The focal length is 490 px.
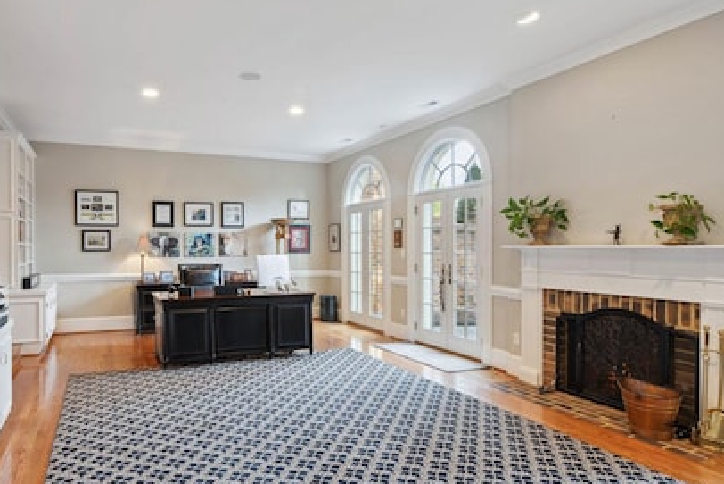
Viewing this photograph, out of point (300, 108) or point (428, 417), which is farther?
point (300, 108)

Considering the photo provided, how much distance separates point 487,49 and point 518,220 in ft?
4.97

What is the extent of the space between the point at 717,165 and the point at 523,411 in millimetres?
2141

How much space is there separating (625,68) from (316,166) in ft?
17.6

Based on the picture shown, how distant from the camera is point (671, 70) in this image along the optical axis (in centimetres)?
392

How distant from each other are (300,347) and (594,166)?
11.2 feet

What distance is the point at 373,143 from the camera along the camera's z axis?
24.5 feet

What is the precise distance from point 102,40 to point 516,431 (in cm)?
416

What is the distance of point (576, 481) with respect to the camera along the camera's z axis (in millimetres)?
2903

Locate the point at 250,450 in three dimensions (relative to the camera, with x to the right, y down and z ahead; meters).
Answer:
(-0.71, 1.30, 2.98)

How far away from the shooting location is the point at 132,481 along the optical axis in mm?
2489

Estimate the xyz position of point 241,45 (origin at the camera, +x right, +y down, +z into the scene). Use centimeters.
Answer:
(-98, -155, 380)

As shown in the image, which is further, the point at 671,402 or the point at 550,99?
the point at 550,99

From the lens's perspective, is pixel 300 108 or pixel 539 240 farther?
pixel 300 108

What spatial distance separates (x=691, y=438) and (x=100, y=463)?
12.5 ft

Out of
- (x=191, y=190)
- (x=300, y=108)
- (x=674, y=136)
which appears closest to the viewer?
(x=674, y=136)

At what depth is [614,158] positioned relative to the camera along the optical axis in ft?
14.0

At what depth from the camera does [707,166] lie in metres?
3.74

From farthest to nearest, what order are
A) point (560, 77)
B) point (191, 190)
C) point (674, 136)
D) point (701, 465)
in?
1. point (191, 190)
2. point (560, 77)
3. point (674, 136)
4. point (701, 465)

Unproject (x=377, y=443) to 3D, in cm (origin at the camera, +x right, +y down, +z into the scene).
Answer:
(7, 130, 322)

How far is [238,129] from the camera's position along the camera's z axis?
6.55 metres

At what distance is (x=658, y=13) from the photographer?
12.5ft

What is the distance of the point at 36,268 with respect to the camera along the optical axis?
6352 mm
